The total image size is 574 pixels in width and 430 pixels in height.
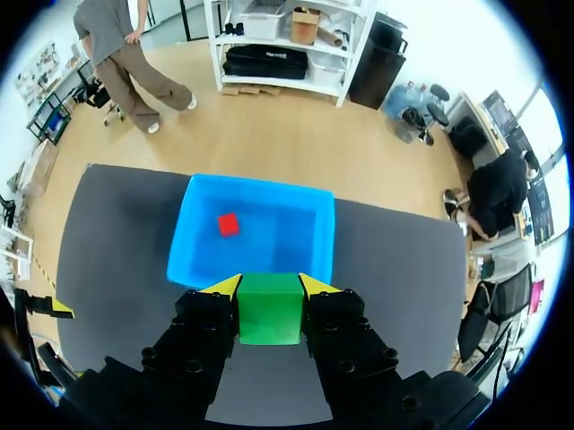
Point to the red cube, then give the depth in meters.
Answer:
(230,223), 0.295 meters

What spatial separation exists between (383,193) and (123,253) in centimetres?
141.6

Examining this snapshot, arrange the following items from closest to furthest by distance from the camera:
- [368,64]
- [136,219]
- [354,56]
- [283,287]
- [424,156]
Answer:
[283,287], [136,219], [354,56], [368,64], [424,156]

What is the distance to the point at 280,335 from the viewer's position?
85 millimetres

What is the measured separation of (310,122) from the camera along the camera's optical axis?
1360 mm

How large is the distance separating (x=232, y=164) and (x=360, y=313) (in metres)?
1.220

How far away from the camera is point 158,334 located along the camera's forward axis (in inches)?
9.52

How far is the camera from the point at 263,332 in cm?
8.4

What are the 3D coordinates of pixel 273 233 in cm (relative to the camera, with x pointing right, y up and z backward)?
(-0.5, -4.2, -32.5)

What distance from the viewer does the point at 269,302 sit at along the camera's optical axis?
0.086 metres

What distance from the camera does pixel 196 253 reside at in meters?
0.302

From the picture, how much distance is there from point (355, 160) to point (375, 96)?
786mm

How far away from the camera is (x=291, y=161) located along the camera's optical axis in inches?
48.24

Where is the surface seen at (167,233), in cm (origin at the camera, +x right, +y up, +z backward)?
(-20.8, -4.7, -31.7)

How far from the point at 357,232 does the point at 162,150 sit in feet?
4.758

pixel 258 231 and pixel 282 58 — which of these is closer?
pixel 258 231

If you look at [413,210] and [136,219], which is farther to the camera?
[413,210]

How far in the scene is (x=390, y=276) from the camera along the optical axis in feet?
1.017

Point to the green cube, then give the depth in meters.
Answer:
[269,309], 0.086 meters

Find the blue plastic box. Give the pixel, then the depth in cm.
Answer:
[182,238], 25.2 cm
